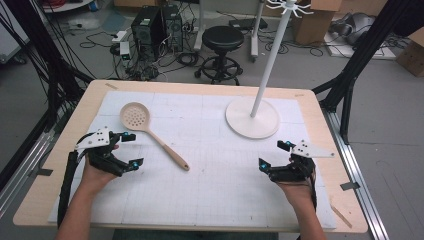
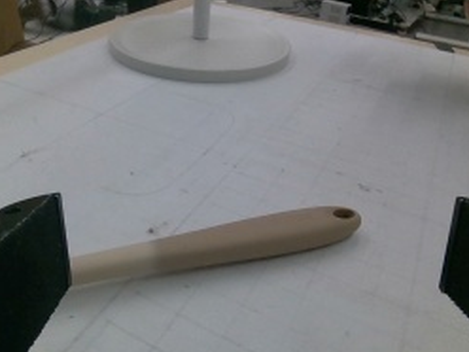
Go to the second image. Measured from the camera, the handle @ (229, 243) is 20.3 cm away.
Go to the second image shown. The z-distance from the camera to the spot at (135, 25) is 51.1 cm.
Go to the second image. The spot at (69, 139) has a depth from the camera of 29.5 cm.
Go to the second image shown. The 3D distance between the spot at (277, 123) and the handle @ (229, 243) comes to 16.6 cm.
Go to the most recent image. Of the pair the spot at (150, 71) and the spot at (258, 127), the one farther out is the spot at (150, 71).
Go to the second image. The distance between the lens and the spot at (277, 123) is 34.5 cm.
